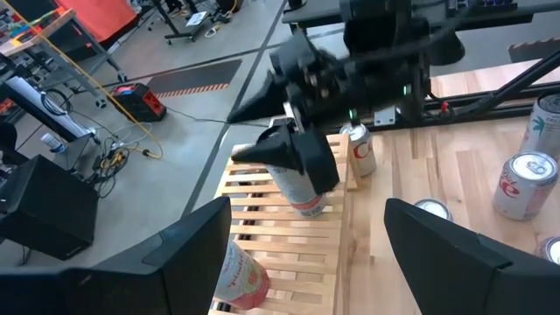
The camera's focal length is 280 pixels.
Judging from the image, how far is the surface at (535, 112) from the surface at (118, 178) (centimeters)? 292.1cm
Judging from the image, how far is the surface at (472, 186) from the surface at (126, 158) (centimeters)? 294.2cm
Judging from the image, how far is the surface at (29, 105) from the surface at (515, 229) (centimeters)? 364.8cm
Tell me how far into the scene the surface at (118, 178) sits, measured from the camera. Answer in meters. 2.625m
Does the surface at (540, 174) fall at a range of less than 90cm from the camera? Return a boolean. True
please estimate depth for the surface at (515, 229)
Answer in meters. 0.478m
